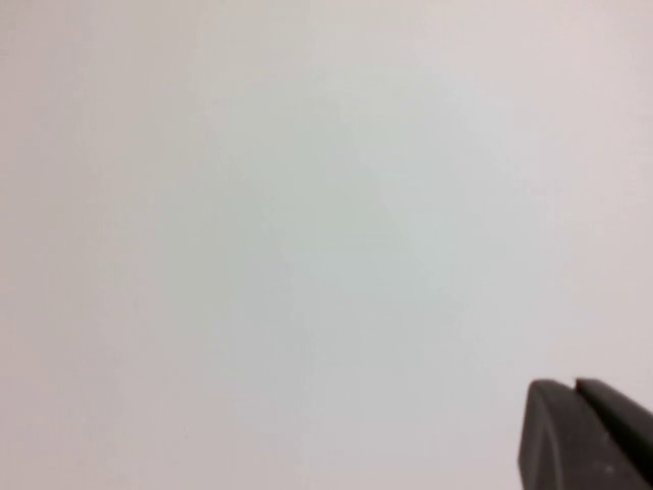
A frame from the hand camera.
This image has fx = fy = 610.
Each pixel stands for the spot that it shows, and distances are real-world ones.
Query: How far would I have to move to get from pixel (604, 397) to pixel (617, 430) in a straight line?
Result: 1.0 centimetres
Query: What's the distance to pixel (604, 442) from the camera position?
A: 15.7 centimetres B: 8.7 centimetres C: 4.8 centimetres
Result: B
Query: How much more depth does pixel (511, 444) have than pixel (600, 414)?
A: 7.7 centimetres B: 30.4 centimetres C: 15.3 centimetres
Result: B
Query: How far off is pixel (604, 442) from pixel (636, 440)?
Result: 0.6 centimetres
